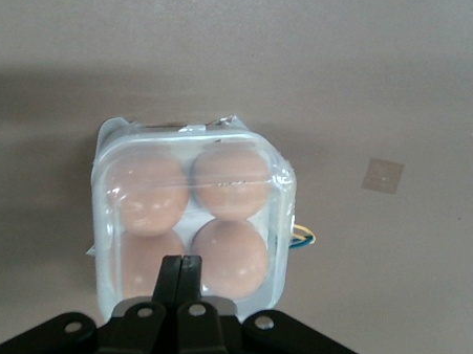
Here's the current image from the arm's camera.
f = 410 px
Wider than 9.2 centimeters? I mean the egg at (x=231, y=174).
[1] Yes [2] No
2
